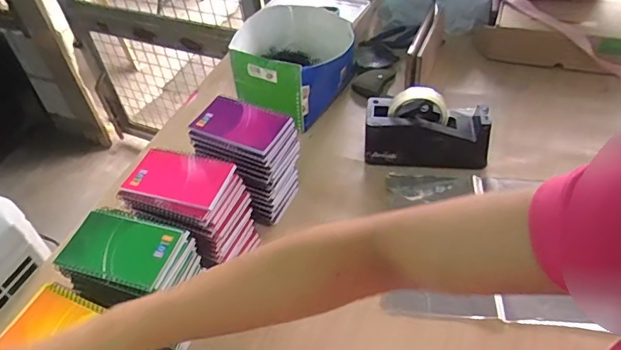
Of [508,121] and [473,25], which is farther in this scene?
[473,25]

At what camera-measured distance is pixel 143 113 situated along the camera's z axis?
2436mm

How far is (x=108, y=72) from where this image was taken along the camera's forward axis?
2326 millimetres

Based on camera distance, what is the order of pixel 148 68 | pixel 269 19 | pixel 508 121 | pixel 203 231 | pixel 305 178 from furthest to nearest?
pixel 148 68
pixel 269 19
pixel 508 121
pixel 305 178
pixel 203 231

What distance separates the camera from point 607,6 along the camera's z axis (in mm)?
1145

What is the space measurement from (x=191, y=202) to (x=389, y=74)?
0.64 meters

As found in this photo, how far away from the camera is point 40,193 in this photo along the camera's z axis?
2.05m

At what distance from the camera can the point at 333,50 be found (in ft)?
3.50

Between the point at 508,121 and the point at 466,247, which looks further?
the point at 508,121

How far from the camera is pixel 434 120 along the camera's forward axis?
2.742ft

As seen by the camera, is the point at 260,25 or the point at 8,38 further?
the point at 8,38

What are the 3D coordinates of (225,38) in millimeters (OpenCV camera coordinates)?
(-314, -501, 1751)

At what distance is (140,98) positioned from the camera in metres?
2.36

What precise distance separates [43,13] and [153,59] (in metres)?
0.51

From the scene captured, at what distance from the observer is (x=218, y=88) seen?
1.05 metres

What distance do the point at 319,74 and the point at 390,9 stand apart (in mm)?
486

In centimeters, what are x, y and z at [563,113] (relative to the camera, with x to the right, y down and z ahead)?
(49.6, -12.2, 95.6)

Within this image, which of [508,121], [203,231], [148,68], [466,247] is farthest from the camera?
[148,68]

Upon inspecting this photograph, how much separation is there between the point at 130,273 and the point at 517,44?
3.192 feet

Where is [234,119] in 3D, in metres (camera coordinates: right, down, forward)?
(-0.116, -0.084, 0.723)

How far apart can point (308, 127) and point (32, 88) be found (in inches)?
84.10

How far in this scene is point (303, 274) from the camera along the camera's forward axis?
369mm

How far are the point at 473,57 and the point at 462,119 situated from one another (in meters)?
0.44
